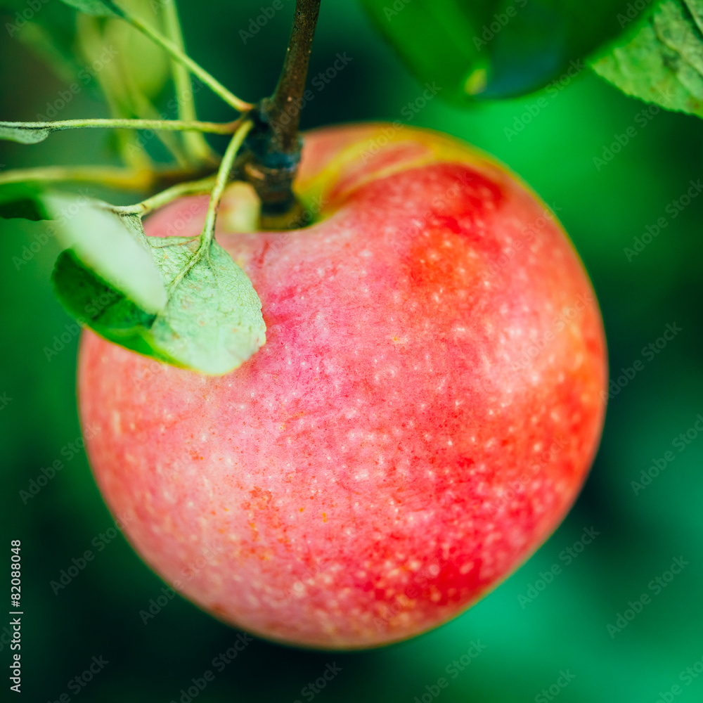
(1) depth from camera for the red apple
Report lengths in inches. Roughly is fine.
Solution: approx. 6 inches
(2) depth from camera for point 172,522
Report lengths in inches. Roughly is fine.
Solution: approx. 6 inches
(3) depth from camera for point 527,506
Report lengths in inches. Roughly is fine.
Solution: approx. 6 inches
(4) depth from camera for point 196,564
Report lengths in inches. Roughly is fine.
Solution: approx. 6 inches
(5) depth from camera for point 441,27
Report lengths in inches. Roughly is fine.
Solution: approx. 7 inches
